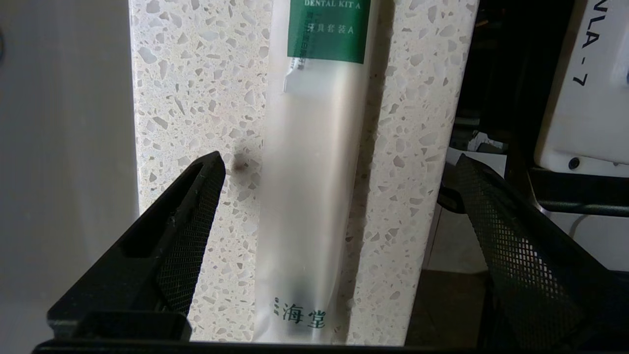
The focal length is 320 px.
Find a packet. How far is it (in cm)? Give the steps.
Location: (309, 196)
Endpoints: (262, 165), (354, 174)
Size in pixels = sqrt((354 - 262)^2 + (174 - 165)^2) = 92 px
True size ≈ 3.6 cm
Depth = focal length * true size / size in pixels = 320 * 3.6 / 92 = 12.5 cm
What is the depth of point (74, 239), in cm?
28.3
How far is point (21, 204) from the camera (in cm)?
27.3
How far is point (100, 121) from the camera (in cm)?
25.8
